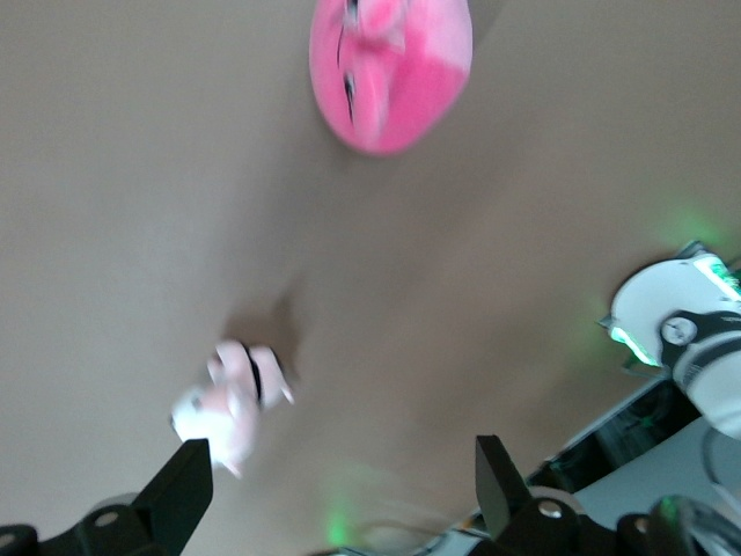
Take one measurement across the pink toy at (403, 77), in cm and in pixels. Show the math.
Physical size ~ 14.5 cm
Opposite edges: (312, 77), (467, 77)
Size in pixels = 467 - 312 = 155 px
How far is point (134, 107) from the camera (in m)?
0.502
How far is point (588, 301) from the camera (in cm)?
70.6
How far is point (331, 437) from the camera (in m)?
0.867
